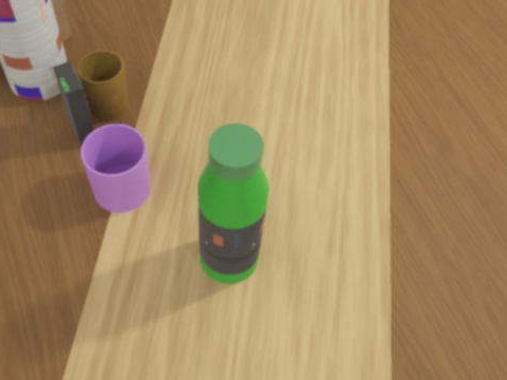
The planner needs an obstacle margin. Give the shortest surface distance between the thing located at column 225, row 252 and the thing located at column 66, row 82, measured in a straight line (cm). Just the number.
12.8
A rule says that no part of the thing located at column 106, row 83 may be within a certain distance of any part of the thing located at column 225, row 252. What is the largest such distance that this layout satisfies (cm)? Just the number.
13.5
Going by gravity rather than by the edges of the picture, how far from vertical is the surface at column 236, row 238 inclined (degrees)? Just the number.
0
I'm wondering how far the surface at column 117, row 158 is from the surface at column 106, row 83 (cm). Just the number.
5.9
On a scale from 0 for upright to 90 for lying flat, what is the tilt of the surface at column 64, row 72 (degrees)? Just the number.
90
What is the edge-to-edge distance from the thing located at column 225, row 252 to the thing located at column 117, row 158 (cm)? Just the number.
5.7
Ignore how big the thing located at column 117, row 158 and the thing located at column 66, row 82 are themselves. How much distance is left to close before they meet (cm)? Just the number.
2.8
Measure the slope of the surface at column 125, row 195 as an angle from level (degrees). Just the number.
89
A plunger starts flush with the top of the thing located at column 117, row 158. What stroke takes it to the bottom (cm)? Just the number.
4.8
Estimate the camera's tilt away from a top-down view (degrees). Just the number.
33
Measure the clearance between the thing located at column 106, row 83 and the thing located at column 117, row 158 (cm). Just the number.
4.4
